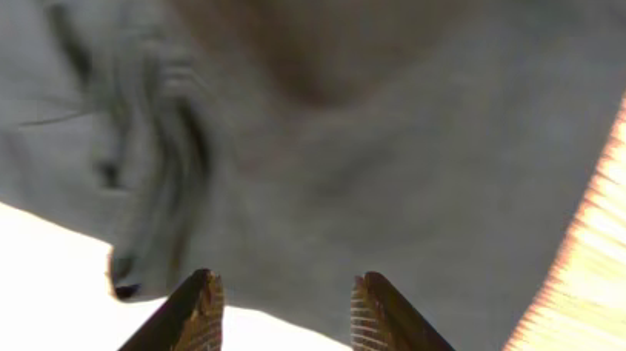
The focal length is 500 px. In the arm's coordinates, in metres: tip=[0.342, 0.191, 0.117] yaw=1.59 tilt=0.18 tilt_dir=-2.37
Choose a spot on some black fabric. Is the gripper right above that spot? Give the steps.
Black fabric: at (389, 71)
Spot straight below the gripper: (320, 118)
Error right in the image ≈ 0.026 m
Error up in the image ≈ 0.019 m
Image right, in the arm's axes = (cos(yaw), sin(yaw)) = (cos(1.59), sin(1.59)) = (-0.019, 1.000)
Image up, in the arm's axes = (-sin(yaw), cos(yaw)) = (-1.000, -0.019)
Move = error right * image right + error up * image up = 0.026 * (-0.019, 1.000) + 0.019 * (-1.000, -0.019) = (-0.019, 0.026) m
New position = tip + move = (0.342, 0.191) + (-0.019, 0.026) = (0.323, 0.217) m
Distance to move = sqrt((-0.019)^2 + 0.026^2) = 0.032 m
Lined up (within 0.02 m)? 0.032 >= 0.02, so no
